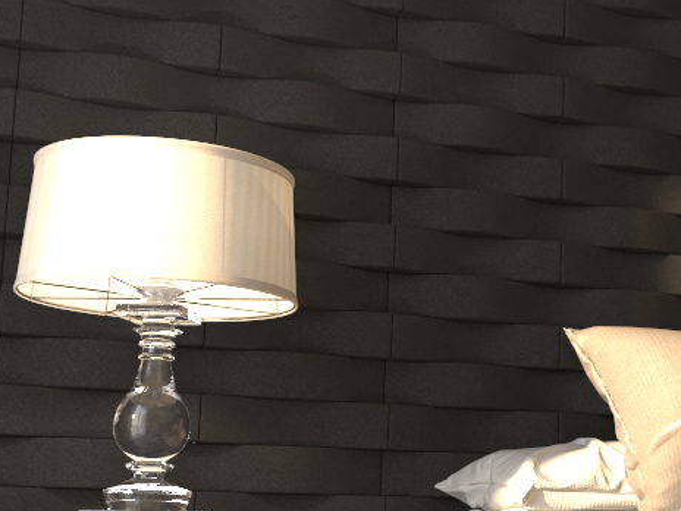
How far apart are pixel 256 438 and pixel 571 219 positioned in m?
0.90

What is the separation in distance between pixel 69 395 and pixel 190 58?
0.76 metres

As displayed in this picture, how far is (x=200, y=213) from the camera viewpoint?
209 cm

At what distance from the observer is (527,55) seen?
306 centimetres

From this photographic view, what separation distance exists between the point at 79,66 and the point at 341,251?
2.16 feet

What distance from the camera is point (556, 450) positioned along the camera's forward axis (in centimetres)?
251

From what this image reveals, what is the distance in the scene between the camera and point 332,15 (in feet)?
9.65

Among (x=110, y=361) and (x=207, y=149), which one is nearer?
(x=207, y=149)

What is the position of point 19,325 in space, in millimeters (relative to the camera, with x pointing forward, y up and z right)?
(2676, -141, -627)

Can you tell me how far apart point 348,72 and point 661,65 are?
79 cm

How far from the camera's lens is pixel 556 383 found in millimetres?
2953

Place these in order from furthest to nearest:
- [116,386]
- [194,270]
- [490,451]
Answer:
[490,451] > [116,386] > [194,270]

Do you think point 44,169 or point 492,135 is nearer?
point 44,169

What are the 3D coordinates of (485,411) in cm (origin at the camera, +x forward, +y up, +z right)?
(289, -35, 32)

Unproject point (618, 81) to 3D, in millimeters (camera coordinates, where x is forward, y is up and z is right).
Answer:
(3088, 422, 671)

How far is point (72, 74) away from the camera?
2.80 metres

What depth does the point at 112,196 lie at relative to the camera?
2.08 metres

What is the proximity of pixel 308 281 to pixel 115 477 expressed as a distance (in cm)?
57

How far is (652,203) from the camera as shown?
308 cm

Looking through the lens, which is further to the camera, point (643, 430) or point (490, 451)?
point (490, 451)

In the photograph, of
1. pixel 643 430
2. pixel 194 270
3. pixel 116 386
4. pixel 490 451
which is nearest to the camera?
pixel 194 270

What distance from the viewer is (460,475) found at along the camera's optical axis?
8.96ft

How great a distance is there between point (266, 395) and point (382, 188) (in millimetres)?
542
